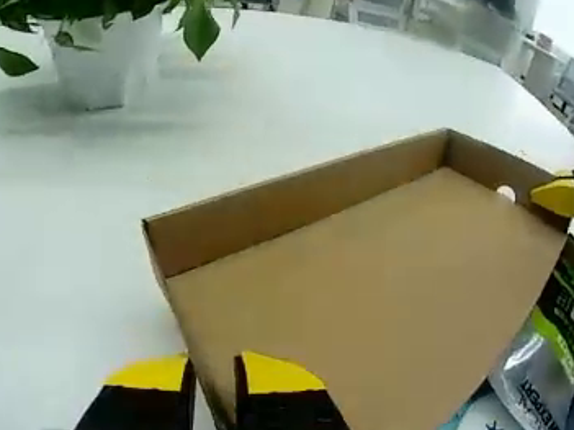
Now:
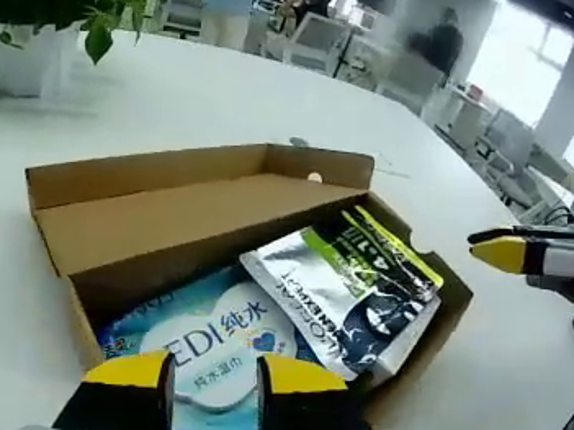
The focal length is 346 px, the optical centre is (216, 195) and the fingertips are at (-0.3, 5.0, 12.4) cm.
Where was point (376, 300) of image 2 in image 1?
out of view
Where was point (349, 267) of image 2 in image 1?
[567, 347]
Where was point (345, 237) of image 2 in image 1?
[560, 306]
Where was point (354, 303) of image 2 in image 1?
[572, 392]
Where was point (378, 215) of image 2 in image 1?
out of view
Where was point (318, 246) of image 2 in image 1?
[543, 327]
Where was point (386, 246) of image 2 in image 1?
out of view
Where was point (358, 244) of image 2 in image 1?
[570, 312]
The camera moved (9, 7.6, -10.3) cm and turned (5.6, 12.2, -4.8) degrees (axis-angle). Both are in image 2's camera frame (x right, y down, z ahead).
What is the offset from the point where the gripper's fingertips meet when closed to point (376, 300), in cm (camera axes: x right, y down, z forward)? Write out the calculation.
In image 1: out of view, so can't triangulate
Estimated depth ~ 23.7 cm
Right of the camera ~ 12.3 cm
Down from the camera ~ 8.1 cm
Offset = (right, down, depth) - fingertips = (12.3, 8.1, 23.7) - (-0.3, 5.0, 12.4) = (12.6, 3.1, 11.3) cm
Would the fingertips close on that exact spot? no
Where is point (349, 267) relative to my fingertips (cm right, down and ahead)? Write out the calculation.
In image 1: (567, 347)
Lens distortion: too large to triangulate
Estimated depth ~ 25.5 cm
Right of the camera ~ 10.5 cm
Down from the camera ~ 5.7 cm
Offset = (right, down, depth) - fingertips = (10.5, 5.7, 25.5) - (-0.3, 5.0, 12.4) = (10.8, 0.7, 13.1) cm
Would the fingertips close on that exact spot? no
